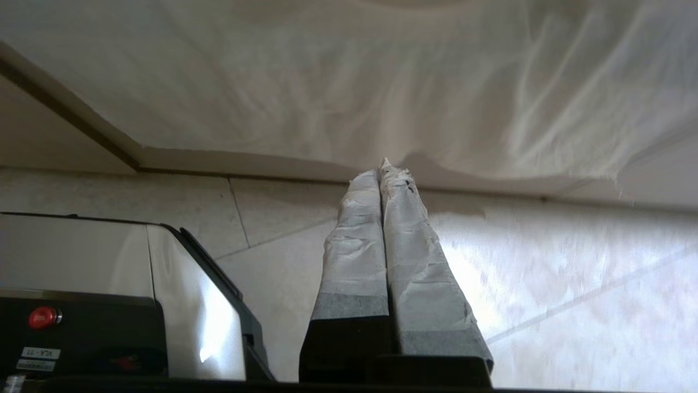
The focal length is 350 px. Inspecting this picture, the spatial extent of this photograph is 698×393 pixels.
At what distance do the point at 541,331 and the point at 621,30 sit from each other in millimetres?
555

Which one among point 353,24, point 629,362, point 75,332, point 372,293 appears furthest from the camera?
point 629,362

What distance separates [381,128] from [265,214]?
37.6 cm

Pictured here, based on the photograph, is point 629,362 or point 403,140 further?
point 629,362

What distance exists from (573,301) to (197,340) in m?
0.69

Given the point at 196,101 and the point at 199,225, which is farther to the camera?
the point at 199,225

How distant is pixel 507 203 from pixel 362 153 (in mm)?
423

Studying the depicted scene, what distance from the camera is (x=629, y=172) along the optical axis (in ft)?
1.92

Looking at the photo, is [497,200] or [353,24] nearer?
[353,24]

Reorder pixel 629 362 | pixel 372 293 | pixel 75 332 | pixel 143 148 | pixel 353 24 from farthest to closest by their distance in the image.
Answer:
pixel 629 362
pixel 143 148
pixel 75 332
pixel 353 24
pixel 372 293

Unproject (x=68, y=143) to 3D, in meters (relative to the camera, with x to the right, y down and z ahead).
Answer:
(-0.422, -0.082, 0.524)

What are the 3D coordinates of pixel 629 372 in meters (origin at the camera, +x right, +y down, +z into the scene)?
(0.530, 0.330, 0.663)

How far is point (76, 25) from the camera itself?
31.1 cm

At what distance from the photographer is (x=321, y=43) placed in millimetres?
296

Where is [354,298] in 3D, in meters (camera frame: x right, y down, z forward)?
(0.001, 0.023, 0.080)

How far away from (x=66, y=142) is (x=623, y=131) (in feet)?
2.50

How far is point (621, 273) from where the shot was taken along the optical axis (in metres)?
0.72

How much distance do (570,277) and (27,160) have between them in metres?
1.03

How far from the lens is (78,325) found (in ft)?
1.34

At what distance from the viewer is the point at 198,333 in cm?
41.5

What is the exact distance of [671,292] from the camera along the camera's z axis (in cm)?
71.8

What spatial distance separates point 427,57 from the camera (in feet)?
0.99

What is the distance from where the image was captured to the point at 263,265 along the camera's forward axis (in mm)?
679
